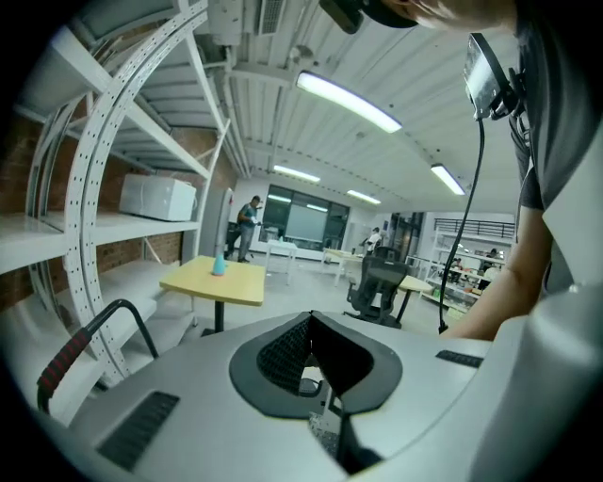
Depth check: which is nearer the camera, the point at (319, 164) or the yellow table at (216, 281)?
The yellow table at (216, 281) is closest.
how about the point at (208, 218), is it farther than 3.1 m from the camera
No
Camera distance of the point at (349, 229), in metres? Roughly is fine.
That's 5.54 m.
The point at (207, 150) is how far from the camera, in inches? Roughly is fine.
It's roughly 75 in from the lens.
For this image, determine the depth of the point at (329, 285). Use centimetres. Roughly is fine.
Approximately 328 cm.
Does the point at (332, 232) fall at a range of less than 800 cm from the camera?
Yes
